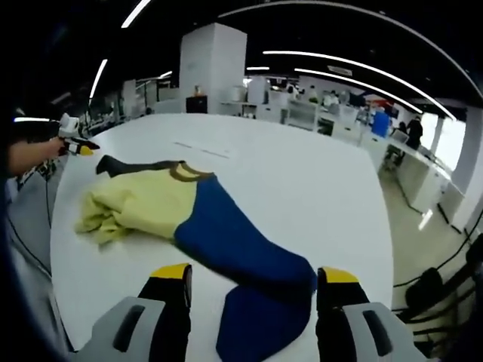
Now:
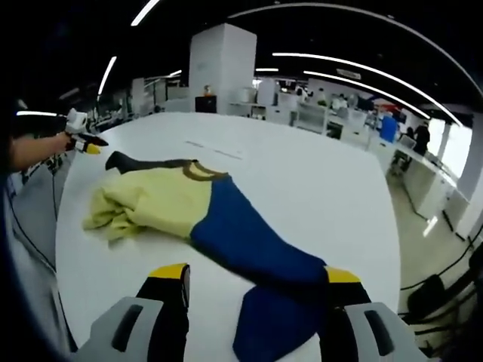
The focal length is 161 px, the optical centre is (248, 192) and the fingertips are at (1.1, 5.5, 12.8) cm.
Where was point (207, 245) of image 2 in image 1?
[190, 245]
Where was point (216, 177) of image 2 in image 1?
[202, 177]
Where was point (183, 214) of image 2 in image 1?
[169, 215]
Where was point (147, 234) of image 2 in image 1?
[134, 236]
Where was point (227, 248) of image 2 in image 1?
[209, 248]
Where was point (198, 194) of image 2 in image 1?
[183, 194]
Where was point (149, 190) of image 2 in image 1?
[137, 192]
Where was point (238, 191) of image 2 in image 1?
[222, 191]
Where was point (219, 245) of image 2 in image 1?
[201, 245]
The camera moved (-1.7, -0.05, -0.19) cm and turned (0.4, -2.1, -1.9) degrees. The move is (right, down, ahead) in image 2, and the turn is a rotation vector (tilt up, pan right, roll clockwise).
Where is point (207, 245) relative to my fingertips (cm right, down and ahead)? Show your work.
In image 1: (190, 245)
Lens distortion: too large to triangulate
Estimated depth ≈ 19.4 cm
Right of the camera ≈ -5.2 cm
Down from the camera ≈ 6.9 cm
From the fingertips = (right, down, depth) − fingertips = (-5.2, 6.9, 19.4) − (1.1, 5.5, 12.8) = (-6.3, 1.4, 6.6) cm
Is that point where the fingertips would close? no
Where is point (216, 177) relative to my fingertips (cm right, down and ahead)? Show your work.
In image 1: (202, 177)
Lens distortion: small
Corrected for the turn = (202, 177) rotated by (-0.4, 2.1, 1.9) degrees = (209, 177)
Shift in x = 209 − 216 = -7 px, too small to triangulate
Estimated depth ≈ 34.8 cm
Right of the camera = (x − centre x) × depth / focal length = (216 − 248) × 34.8 / 161 = -6.9 cm
Down from the camera = (y − centre y) × depth / focal length = (177 − 192) × 34.8 / 161 = -3.2 cm
From the fingertips = (right, down, depth) − fingertips = (-6.9, -3.2, 34.8) − (1.1, 5.5, 12.8) = (-8.0, -8.7, 22.0) cm
Is that point where the fingertips would close? no
